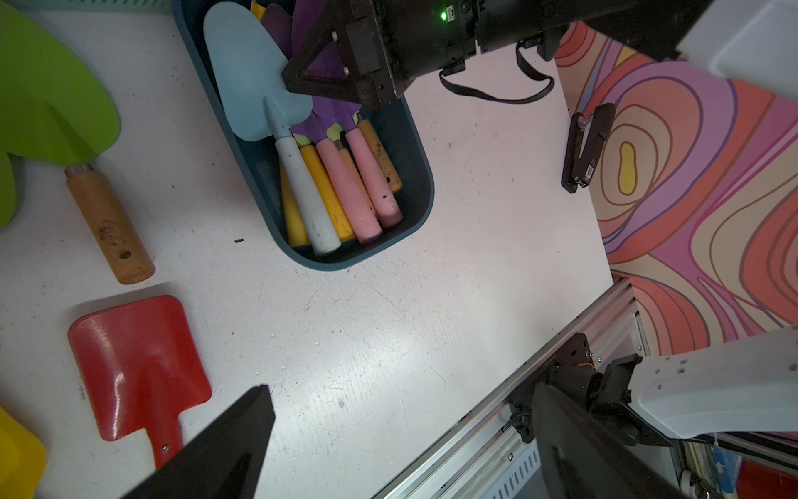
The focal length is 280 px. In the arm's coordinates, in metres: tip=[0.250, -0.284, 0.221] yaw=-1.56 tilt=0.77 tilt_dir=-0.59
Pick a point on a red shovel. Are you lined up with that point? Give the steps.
Red shovel: pixel (134, 349)
Spot straight below the gripper: (299, 328)
Offset right in the picture ≈ -0.119 m
Offset up in the picture ≈ -0.005 m
Picture right, in the arm's axes = (cos(yaw), sin(yaw)) = (cos(-1.56), sin(-1.56)) = (0.011, -1.000)
Picture up, in the arm's axes = (-sin(yaw), cos(yaw)) = (1.000, 0.011)
Move = offset right * picture right + offset up * picture up = -0.119 * (0.011, -1.000) + (-0.005) * (1.000, 0.011) = (-0.006, 0.119) m
New position = tip + move = (0.250, -0.284) + (-0.006, 0.119) = (0.244, -0.165) m
Length of the move = sqrt((-0.006)^2 + 0.119^2) = 0.119 m
Lined up (within 0.02 m)? 0.119 >= 0.02, so no
